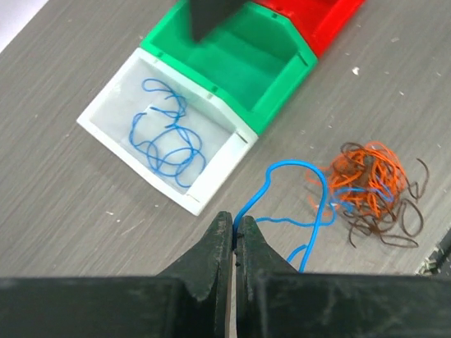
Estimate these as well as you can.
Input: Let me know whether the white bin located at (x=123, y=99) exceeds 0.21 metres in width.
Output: No
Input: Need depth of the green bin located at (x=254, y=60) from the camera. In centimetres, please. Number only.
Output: 48.4
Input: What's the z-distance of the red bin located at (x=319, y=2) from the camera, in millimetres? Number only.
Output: 486
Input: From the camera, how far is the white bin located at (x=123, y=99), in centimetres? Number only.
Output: 45.2
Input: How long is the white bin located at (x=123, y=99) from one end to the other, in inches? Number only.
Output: 7.3
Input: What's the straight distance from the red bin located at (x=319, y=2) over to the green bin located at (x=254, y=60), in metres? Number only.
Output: 0.120
